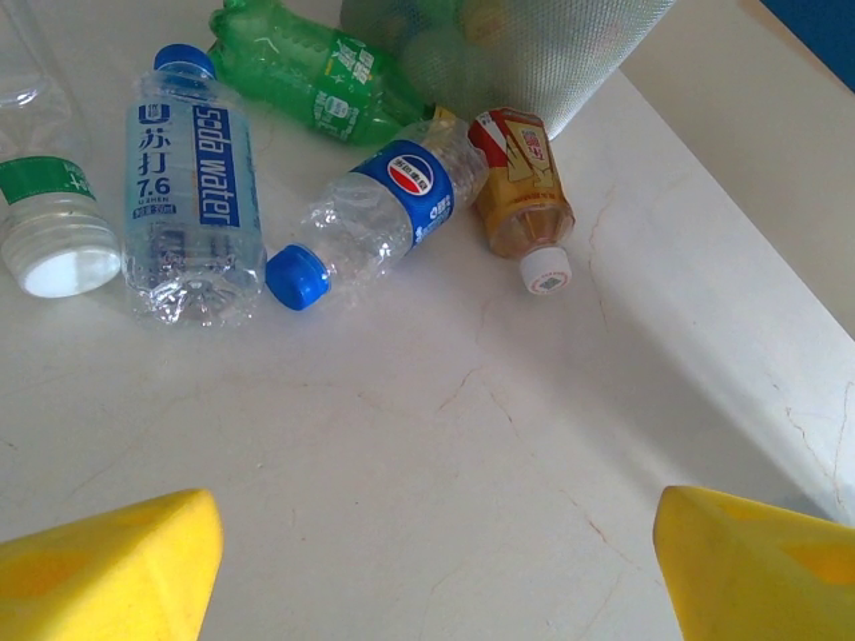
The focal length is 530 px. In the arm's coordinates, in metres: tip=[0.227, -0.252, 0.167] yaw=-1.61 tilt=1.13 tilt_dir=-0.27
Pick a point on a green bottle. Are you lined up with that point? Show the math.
Green bottle: at (322, 76)
Going straight down, the gripper lands at: (272, 613)
Offset right in the image ≈ -0.029 m, ignoring height (the point only appears right of the landing spot because of the viewpoint)
Offset up in the image ≈ 0.276 m
Image right, in the arm's axes = (cos(yaw), sin(yaw)) = (cos(-1.61), sin(-1.61)) = (-0.039, -0.999)
Image up, in the arm's axes = (-sin(yaw), cos(yaw)) = (0.999, -0.039)
Move = offset right · image right + offset up · image up = -0.029 · (-0.039, -0.999) + 0.276 · (0.999, -0.039) = (0.277, 0.018) m
New position = tip + move = (0.227, -0.252) + (0.277, 0.018) = (0.504, -0.234) m
Distance to move = √(0.277² + 0.018²) = 0.278 m
Lined up (within 0.02 m)? 0.278 ≥ 0.02, so no
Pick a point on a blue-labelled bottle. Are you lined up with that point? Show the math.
Blue-labelled bottle: at (194, 259)
Going straight down, the gripper lands at: (272, 613)
Offset right in the image ≈ -0.062 m
Offset up in the image ≈ 0.117 m
Image right, in the arm's axes = (cos(yaw), sin(yaw)) = (cos(-1.61), sin(-1.61)) = (-0.039, -0.999)
Image up, in the arm's axes = (-sin(yaw), cos(yaw)) = (0.999, -0.039)
Move = offset right · image right + offset up · image up = -0.062 · (-0.039, -0.999) + 0.117 · (0.999, -0.039) = (0.119, 0.057) m
New position = tip + move = (0.227, -0.252) + (0.119, 0.057) = (0.346, -0.195) m
Distance to move = √(0.119² + 0.057²) = 0.132 m
Lined up (within 0.02 m)? 0.132 ≥ 0.02, so no
